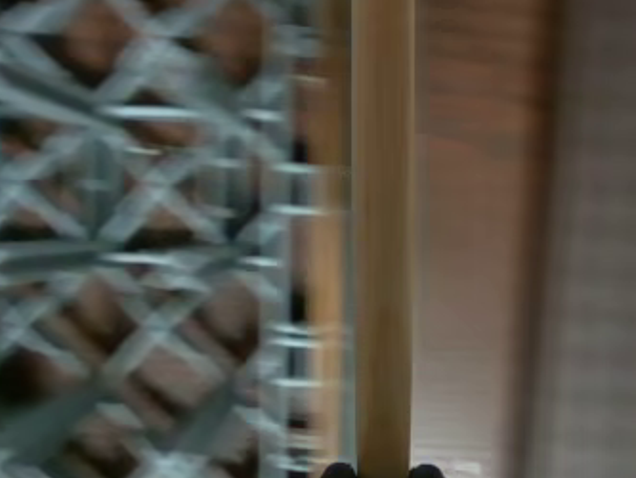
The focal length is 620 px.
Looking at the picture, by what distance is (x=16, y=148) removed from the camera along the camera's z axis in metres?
0.25

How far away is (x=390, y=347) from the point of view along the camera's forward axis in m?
0.08

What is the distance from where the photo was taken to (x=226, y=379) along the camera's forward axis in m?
0.25

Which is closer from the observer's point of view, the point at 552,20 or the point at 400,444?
the point at 400,444

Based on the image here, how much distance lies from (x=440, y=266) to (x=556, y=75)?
0.295 feet

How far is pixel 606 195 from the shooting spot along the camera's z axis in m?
0.25

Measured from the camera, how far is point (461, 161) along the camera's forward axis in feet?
0.82

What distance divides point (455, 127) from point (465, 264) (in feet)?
0.18

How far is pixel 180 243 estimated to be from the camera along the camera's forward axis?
0.25 meters

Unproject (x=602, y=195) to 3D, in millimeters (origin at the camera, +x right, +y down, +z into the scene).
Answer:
(117, -18, 246)

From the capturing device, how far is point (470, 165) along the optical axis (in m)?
0.25

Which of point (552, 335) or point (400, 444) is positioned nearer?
point (400, 444)

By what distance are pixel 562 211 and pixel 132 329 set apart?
180 millimetres

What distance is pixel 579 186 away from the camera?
247 mm

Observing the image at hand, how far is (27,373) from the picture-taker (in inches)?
10.25

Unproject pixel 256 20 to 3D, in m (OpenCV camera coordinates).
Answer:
(-0.023, -0.083, 0.246)

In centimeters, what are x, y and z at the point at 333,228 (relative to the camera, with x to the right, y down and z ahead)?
(0.7, -0.4, 24.9)

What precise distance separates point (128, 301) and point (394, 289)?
7.77 inches

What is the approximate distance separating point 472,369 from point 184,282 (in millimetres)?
122

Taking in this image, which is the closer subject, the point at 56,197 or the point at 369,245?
the point at 369,245

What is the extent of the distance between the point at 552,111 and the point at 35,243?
21.2 cm
